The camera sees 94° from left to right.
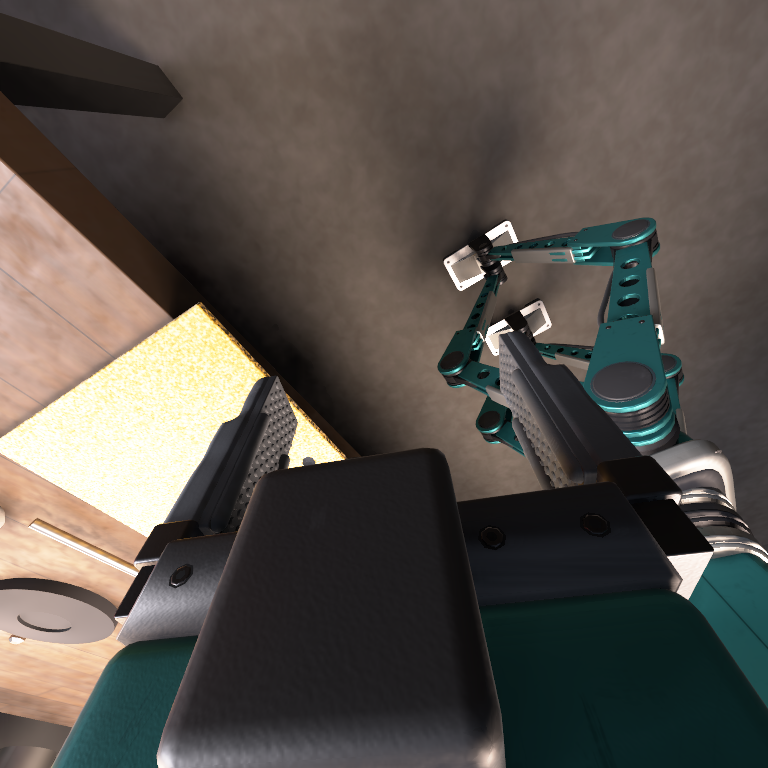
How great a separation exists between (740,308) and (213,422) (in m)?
1.610

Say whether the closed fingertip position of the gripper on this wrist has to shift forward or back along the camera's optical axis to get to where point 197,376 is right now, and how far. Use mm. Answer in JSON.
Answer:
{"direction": "forward", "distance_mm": 277}

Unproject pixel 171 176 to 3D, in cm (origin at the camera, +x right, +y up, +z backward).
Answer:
(-55.1, 53.8, -92.1)

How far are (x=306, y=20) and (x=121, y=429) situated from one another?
91.0 cm

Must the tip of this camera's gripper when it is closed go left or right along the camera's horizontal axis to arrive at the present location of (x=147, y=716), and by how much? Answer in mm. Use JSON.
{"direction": "left", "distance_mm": 37}

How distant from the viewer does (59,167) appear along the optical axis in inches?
14.34

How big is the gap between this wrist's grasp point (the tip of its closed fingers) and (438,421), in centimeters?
129.6

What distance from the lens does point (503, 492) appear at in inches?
66.69

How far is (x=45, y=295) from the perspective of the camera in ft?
1.256

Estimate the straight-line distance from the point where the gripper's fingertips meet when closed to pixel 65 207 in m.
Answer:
0.405

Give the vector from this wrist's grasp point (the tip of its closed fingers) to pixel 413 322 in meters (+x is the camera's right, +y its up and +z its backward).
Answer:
(0.095, 0.203, -1.018)

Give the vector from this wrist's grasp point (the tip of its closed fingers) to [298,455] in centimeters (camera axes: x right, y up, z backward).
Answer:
(-12.7, -10.5, -35.9)

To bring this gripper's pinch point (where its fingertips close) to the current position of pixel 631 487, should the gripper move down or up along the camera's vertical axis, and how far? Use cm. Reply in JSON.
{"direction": "down", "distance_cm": 2.3}

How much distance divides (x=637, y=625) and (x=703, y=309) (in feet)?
5.099

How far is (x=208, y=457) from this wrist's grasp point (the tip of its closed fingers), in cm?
7.8

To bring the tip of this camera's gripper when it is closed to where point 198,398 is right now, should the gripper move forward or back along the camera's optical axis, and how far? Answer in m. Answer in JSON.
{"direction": "forward", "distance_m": 0.296}

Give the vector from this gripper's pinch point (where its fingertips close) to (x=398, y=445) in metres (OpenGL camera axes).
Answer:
(0.058, -0.260, -1.338)

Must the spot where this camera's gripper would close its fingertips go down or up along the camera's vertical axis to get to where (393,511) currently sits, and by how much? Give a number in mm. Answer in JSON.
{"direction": "down", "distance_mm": 18}

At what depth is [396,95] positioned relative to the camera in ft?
2.761

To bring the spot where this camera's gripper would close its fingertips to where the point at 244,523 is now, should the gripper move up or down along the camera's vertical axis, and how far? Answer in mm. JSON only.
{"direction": "down", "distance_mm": 21}
